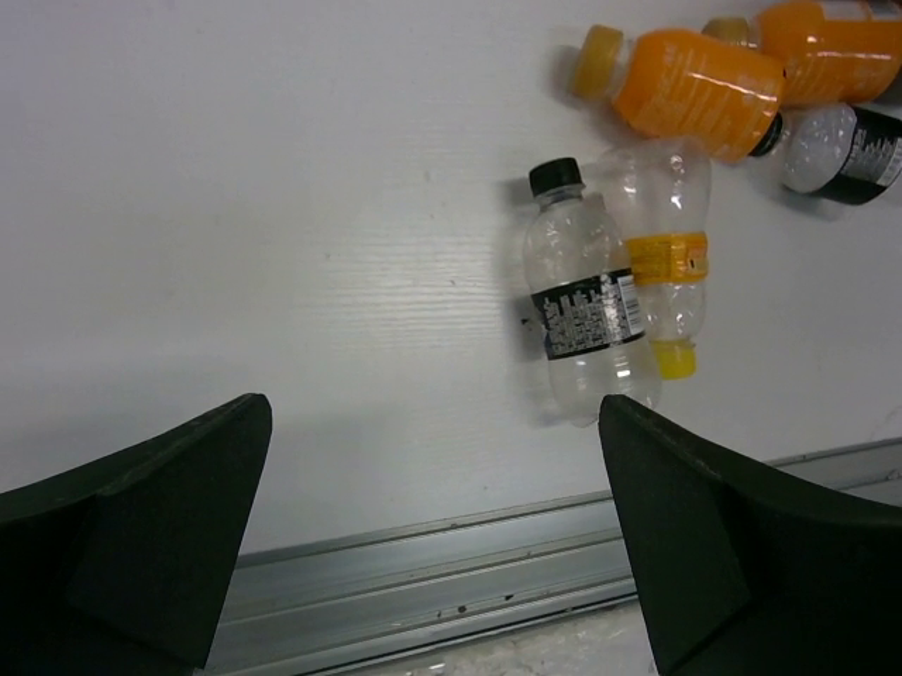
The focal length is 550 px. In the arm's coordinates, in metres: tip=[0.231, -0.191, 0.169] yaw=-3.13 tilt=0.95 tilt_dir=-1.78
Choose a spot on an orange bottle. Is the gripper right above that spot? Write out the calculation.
Orange bottle: pixel (674, 80)
Spot straight below the gripper: (358, 384)
Offset right in the image ≈ 0.171 m
Offset up in the image ≈ 0.173 m
Image right, in the arm's axes = (cos(yaw), sin(yaw)) = (cos(-3.13), sin(-3.13)) = (-1.000, -0.012)
Image up, in the arm's axes = (-sin(yaw), cos(yaw)) = (0.012, -1.000)
Move = offset right × image right + offset up × image up = 0.171 × (-1.000, -0.012) + 0.173 × (0.012, -1.000) = (-0.169, -0.175) m
New position = tip + move = (0.231, -0.191) + (-0.169, -0.175) = (0.062, -0.366) m
Length of the move = √((-0.169)² + (-0.175)²) = 0.243 m
Lined up (within 0.02 m)? 0.243 ≥ 0.02, so no
